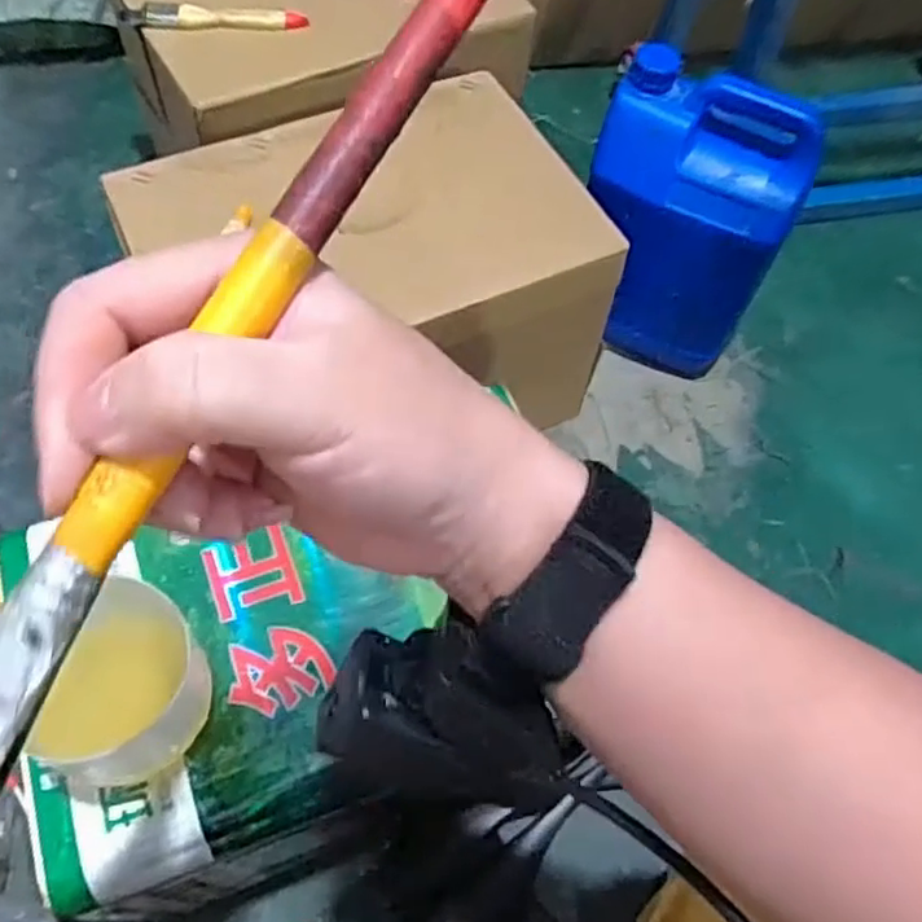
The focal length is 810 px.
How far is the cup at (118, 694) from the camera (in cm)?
42.5
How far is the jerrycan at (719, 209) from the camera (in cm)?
78.6
